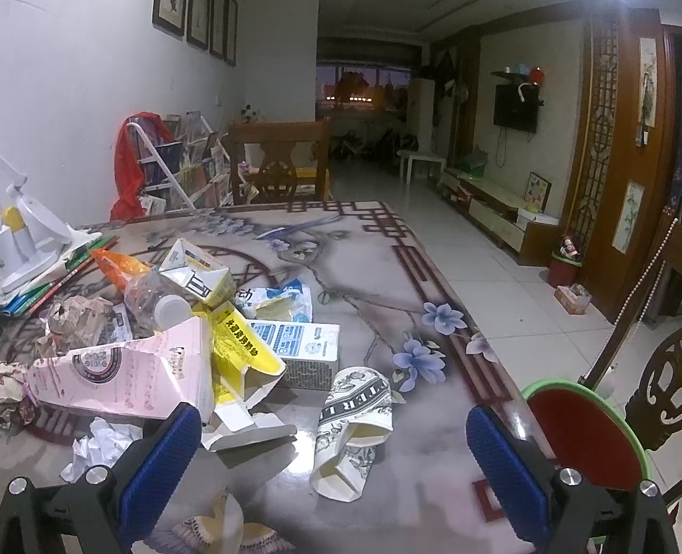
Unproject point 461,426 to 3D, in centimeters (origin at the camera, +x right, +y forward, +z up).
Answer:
(10.4, 24.5, -12.5)

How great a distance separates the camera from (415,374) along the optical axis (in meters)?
0.302

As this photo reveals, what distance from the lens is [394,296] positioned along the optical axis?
16.73 inches

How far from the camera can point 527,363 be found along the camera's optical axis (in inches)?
54.50

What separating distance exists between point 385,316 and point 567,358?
5.215 ft

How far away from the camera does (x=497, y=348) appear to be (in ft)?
4.848

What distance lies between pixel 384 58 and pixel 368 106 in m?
0.926

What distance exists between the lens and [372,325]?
37.1 cm

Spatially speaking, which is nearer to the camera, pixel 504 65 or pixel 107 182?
pixel 107 182

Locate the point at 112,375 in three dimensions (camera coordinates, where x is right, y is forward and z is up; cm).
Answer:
(-15.8, 17.8, -6.3)

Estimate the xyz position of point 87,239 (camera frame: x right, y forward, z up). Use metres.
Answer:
(-0.506, 0.513, 0.092)

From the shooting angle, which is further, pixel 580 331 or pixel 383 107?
pixel 383 107

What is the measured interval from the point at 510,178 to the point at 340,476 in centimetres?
348.9

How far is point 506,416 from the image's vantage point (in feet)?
0.827

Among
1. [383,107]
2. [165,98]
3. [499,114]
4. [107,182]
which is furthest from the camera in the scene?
[383,107]

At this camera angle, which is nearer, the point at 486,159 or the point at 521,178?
the point at 521,178

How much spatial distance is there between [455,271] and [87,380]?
2.239 m

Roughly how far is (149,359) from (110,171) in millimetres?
1130

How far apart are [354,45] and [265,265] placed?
5457 mm

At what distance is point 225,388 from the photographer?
0.226m

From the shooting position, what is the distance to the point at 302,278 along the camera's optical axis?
0.462 m

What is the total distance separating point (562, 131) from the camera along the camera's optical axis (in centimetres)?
209.4

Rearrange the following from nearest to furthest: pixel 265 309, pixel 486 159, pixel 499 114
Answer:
pixel 265 309 < pixel 499 114 < pixel 486 159
